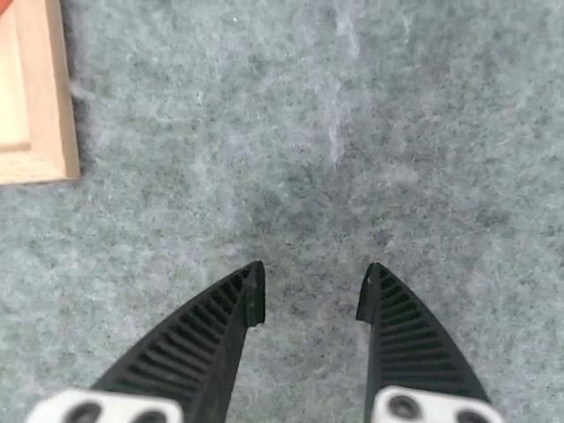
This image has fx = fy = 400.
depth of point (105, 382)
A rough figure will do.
78 millimeters
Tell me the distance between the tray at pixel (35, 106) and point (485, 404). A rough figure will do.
142 millimeters
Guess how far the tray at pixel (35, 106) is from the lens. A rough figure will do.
122 millimeters
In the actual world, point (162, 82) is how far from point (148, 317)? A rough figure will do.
79 millimeters
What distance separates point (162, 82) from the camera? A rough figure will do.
131 millimeters
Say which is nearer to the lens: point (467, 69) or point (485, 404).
point (485, 404)
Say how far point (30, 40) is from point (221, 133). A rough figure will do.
63 millimeters
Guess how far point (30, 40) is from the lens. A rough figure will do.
120 millimeters
